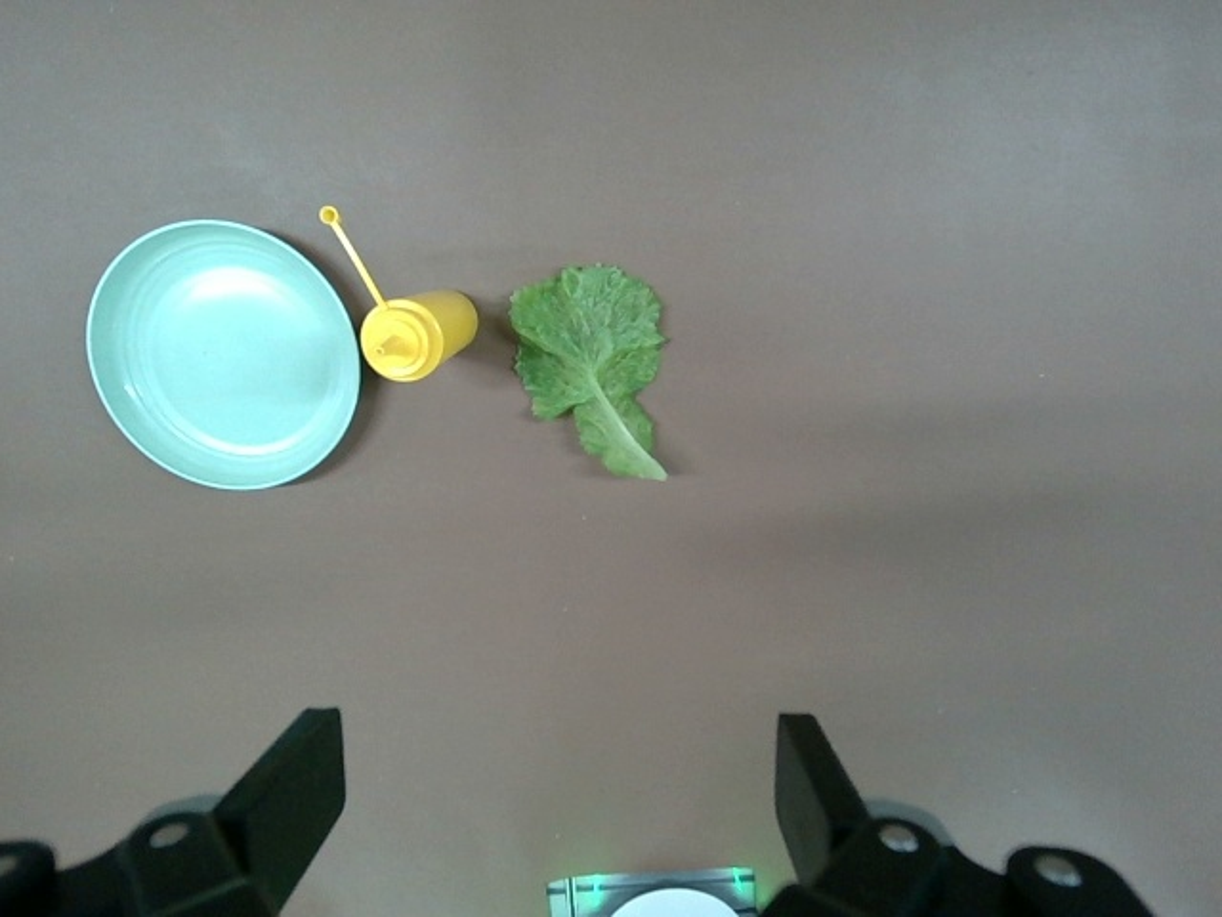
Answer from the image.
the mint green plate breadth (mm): 198
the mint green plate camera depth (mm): 555
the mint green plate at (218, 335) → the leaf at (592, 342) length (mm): 284
